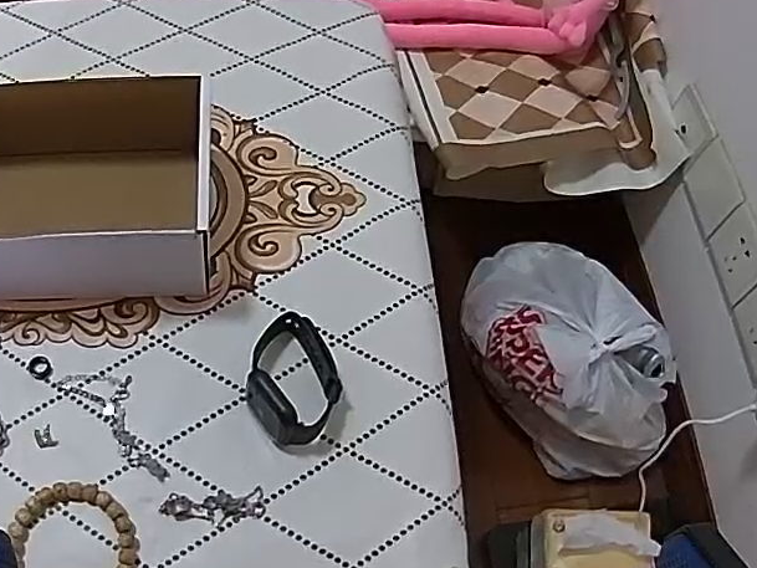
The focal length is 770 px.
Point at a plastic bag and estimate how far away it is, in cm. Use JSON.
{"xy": [572, 356], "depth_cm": 75.9}
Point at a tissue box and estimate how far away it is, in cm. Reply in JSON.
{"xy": [591, 551], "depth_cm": 75.0}
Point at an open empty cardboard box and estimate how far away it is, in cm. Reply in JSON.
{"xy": [62, 188], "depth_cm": 48.0}
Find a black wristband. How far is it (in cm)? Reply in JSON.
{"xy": [295, 378], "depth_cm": 43.8}
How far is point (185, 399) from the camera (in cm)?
42.5
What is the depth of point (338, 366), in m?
0.445
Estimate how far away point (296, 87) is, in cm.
54.6
